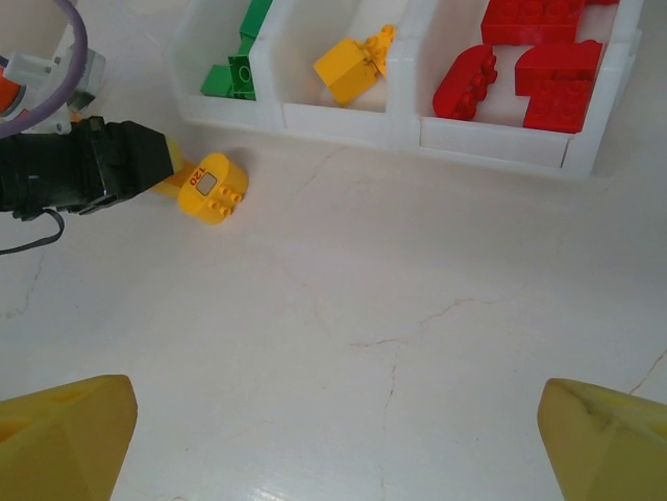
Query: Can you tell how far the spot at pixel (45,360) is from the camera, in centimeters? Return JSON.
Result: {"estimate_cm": 44.1}
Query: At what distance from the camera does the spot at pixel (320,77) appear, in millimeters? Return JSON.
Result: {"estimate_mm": 367}
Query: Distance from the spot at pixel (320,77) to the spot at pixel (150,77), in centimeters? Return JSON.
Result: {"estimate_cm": 27.0}
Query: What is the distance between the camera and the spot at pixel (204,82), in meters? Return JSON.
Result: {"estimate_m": 0.407}
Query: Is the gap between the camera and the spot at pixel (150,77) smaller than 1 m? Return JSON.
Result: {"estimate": true}
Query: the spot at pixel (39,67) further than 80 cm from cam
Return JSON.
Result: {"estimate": false}
